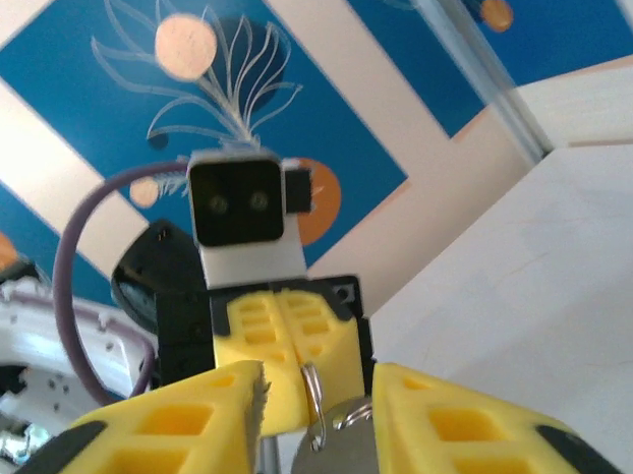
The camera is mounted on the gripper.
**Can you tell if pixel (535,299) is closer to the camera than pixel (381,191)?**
Yes.

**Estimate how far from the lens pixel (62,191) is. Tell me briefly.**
0.678 m, roughly.

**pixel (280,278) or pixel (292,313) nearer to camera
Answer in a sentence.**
That would be pixel (292,313).

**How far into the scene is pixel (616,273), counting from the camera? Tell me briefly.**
Roughly 0.435 m from the viewpoint.

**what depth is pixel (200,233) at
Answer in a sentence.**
That's 0.181 m.

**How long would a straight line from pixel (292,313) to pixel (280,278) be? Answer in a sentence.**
My estimate is 0.055 m.

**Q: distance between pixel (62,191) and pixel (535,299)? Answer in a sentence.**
I'd say 0.746 m.

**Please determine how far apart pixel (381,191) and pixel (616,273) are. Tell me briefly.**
roughly 0.409 m

